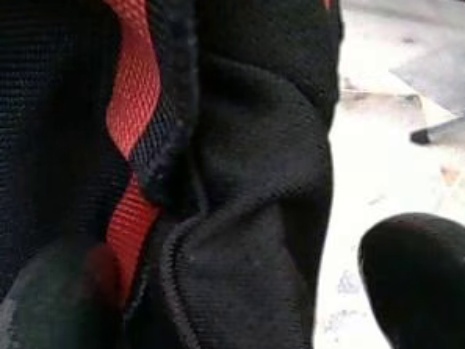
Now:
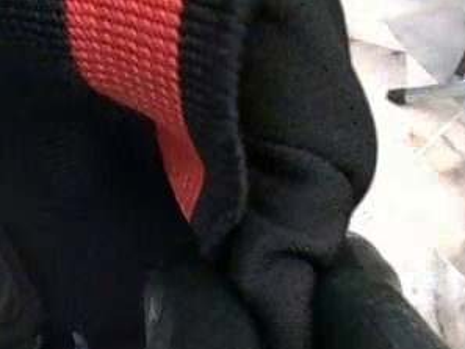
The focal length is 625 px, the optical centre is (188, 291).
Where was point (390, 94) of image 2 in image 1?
[413, 136]
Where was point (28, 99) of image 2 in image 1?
on the gripper
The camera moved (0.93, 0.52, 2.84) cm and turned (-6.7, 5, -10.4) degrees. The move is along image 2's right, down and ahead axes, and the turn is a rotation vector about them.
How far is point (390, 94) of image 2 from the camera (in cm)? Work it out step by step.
Same point in image 1: (413, 136)
Lens distortion: small
Corrected for the turn = (413, 136) rotated by (6.7, -5, 10.4) degrees = (390, 101)
Disparity in y = 101 - 94 = 7 px, too small to triangulate
Estimated depth ≈ 110.7 cm
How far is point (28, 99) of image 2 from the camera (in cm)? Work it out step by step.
Same point in image 1: it moves with the camera, so can't triangulate
Estimated depth ≈ 8.9 cm
